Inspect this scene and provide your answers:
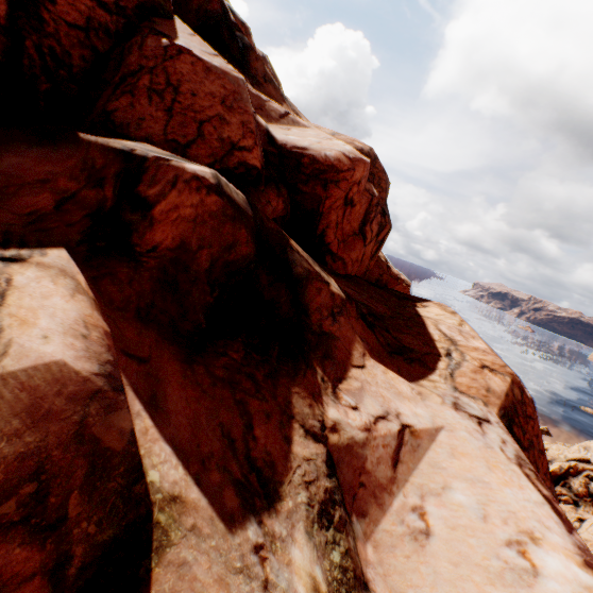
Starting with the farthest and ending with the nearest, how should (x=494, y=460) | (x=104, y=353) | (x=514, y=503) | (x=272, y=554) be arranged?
(x=494, y=460)
(x=514, y=503)
(x=272, y=554)
(x=104, y=353)

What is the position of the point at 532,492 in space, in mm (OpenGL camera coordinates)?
(5982, -4935, -8619)

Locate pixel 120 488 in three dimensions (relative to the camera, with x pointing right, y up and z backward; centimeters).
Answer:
(-206, -224, -412)

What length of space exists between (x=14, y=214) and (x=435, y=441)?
426 inches

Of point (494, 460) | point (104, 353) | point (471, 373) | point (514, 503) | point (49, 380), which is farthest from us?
point (471, 373)

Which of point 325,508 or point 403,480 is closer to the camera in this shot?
point 325,508

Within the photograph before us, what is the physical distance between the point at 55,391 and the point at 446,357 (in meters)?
12.4

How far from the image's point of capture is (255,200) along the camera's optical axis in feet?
38.5

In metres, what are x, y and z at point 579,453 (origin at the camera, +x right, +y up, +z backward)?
(28.98, -15.96, -34.63)

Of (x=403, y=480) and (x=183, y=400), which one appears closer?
(x=183, y=400)

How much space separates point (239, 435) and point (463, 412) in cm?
757

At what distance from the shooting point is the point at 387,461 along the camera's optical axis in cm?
828

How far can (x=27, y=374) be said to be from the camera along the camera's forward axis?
372 cm

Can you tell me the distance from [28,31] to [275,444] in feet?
41.8

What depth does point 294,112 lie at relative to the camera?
2083 cm

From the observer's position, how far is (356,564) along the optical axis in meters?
6.22

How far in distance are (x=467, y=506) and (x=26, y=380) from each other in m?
8.99

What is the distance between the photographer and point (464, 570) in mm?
6952

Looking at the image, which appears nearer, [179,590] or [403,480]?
[179,590]

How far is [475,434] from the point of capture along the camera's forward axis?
32.5 ft

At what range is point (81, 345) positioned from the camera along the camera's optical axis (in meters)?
4.44

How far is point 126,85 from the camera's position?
10.1 meters

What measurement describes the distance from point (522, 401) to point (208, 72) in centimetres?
1592
